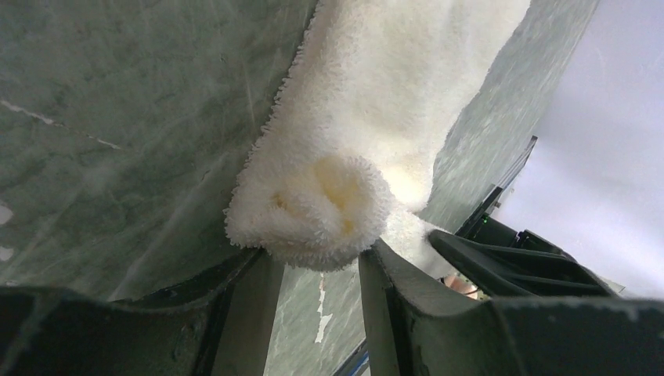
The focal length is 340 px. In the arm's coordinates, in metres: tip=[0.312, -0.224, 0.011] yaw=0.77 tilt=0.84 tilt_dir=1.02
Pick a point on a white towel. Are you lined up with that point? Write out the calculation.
White towel: pixel (395, 58)
Going straight down, the gripper lands at: (297, 215)
Offset right in the image ≈ 0.039 m
Offset up in the image ≈ 0.066 m
Image right, in the arm's axes = (cos(yaw), sin(yaw)) = (cos(0.77), sin(0.77)) = (0.718, 0.696)
Image up, in the arm's axes = (-sin(yaw), cos(yaw)) = (-0.696, 0.718)
Move = offset right × image right + offset up × image up = 0.039 × (0.718, 0.696) + 0.066 × (-0.696, 0.718) = (-0.018, 0.075) m
New position = tip + move = (0.312, -0.224) + (-0.018, 0.075) = (0.294, -0.149) m
Length of the move = √((-0.018)² + 0.075²) = 0.077 m
Lined up (within 0.02 m)? 0.077 ≥ 0.02, so no
